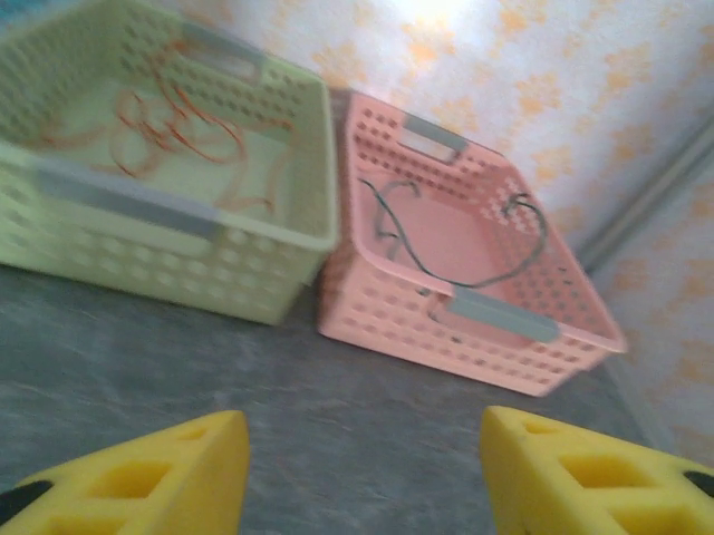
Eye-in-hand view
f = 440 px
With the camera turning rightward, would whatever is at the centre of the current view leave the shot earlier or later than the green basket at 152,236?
later

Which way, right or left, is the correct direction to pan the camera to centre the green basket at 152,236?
left

